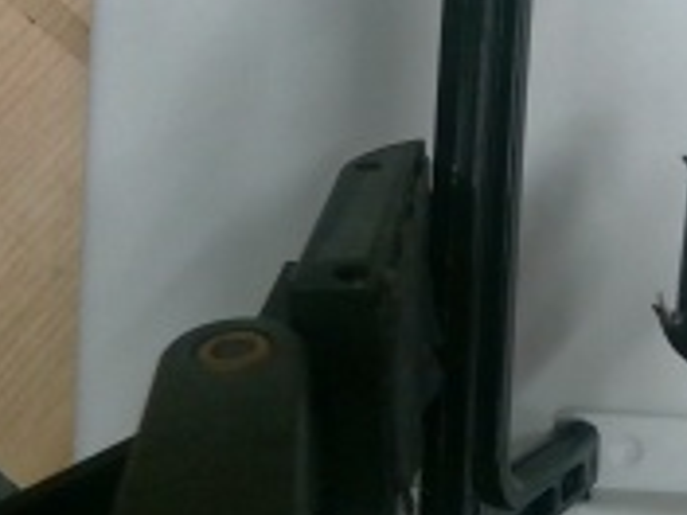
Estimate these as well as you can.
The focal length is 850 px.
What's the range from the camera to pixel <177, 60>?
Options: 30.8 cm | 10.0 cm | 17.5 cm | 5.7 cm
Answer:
17.5 cm
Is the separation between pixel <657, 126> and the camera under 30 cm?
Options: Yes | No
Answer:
Yes
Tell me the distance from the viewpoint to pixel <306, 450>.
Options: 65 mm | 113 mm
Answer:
65 mm
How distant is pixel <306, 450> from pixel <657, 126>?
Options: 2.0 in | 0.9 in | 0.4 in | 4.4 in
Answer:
4.4 in
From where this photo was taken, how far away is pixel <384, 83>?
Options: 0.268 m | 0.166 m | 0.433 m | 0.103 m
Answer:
0.166 m
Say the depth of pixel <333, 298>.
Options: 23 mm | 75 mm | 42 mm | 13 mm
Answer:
75 mm
